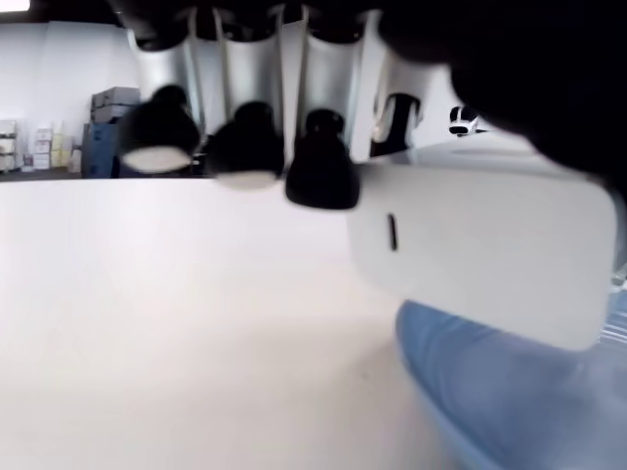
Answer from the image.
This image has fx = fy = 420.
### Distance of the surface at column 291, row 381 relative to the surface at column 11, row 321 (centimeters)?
roughly 10 centimeters

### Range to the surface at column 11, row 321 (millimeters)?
roughly 112 millimeters

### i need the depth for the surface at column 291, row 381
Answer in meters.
roughly 0.11 meters

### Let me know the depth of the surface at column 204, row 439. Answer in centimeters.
roughly 8 centimeters

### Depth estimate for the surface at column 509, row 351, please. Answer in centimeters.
roughly 13 centimeters

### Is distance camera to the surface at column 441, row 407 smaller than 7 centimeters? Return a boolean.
false

